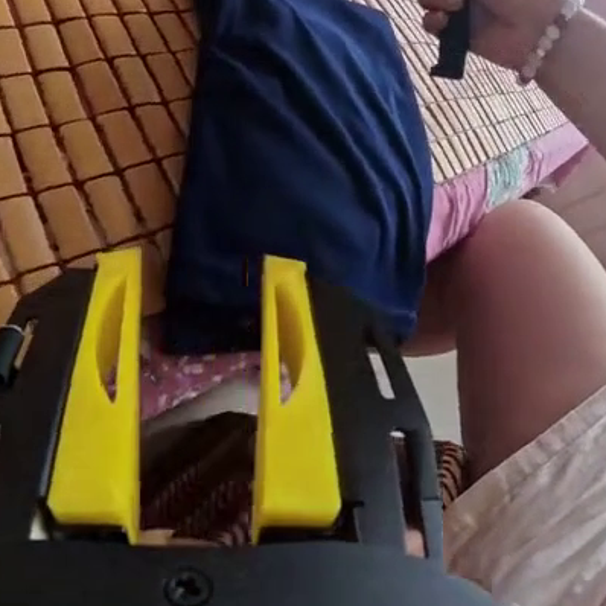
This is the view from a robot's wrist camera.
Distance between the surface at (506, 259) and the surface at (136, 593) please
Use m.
Around 0.529 meters.

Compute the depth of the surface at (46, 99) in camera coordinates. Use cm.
Around 22.8 centimeters.

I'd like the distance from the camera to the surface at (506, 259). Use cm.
Around 49.7 centimeters.

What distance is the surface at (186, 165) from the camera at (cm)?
Around 27.2 centimeters.

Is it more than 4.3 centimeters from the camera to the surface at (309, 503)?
Yep.

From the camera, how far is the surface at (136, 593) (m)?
Around 0.047 meters.

